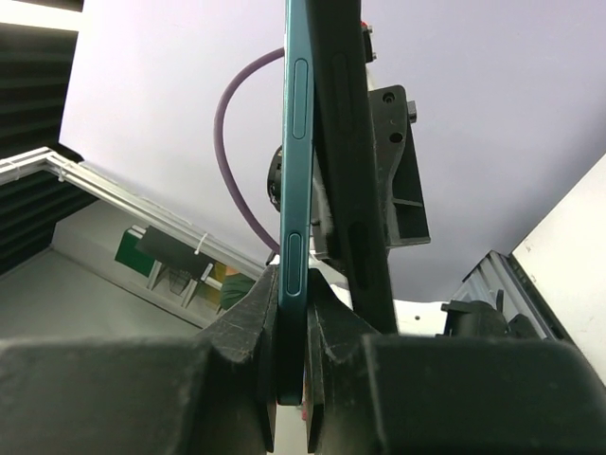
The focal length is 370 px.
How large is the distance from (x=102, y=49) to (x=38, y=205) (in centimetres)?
262.6

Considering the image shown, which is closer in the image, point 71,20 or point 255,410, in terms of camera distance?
point 255,410

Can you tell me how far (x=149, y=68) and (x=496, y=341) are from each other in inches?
30.75

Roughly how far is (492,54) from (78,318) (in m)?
3.063

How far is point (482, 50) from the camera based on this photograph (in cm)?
60.5

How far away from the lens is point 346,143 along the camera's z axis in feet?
0.323

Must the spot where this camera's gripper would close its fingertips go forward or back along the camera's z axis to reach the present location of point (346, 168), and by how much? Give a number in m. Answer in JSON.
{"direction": "back", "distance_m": 0.049}

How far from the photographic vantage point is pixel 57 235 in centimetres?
304.8

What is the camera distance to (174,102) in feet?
2.322

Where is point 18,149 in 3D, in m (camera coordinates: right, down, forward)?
(-1.807, -0.491, 2.357)

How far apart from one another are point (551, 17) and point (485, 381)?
0.736 meters

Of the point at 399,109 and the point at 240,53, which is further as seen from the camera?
the point at 240,53

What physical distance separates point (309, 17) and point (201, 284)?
317.4 cm

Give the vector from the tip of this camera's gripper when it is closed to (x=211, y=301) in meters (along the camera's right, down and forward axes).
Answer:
(-0.755, 0.622, 3.010)

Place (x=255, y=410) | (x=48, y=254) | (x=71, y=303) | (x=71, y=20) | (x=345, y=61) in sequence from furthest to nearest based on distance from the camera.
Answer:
(x=48, y=254)
(x=71, y=303)
(x=71, y=20)
(x=345, y=61)
(x=255, y=410)

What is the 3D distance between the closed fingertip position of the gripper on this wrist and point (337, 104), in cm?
7.5

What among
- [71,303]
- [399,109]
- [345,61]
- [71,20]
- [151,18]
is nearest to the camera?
[345,61]

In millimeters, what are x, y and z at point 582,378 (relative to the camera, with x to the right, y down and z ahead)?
(25, 13, 32)

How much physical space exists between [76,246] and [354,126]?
11.517ft

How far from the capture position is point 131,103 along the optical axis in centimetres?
72.5

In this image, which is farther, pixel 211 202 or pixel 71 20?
pixel 71 20

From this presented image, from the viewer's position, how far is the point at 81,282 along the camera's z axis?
2975mm

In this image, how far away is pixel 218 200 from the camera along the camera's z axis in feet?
2.569

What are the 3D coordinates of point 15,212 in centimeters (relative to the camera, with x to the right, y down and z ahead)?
(-201.2, -9.4, 259.8)

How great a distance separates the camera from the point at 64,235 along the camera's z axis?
9.975ft

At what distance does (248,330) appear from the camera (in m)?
0.081

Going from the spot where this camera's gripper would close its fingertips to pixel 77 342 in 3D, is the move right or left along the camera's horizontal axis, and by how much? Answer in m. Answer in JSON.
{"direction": "left", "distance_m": 0.017}
